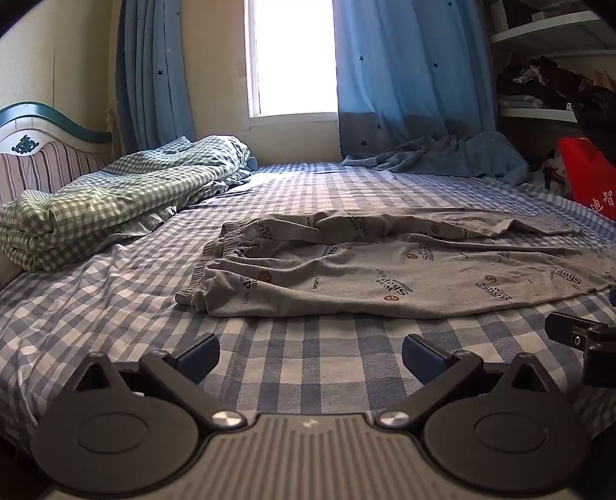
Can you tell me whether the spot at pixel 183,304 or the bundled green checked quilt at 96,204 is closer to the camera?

the spot at pixel 183,304

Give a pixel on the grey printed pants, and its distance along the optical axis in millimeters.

385,269, 357 mm

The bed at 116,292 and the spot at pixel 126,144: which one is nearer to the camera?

the bed at 116,292

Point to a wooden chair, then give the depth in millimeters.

I don't see any wooden chair in this image.

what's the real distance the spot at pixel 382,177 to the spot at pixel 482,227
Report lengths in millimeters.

623 mm

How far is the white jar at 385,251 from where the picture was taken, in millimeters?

I can't tell, because I don't see any white jar.

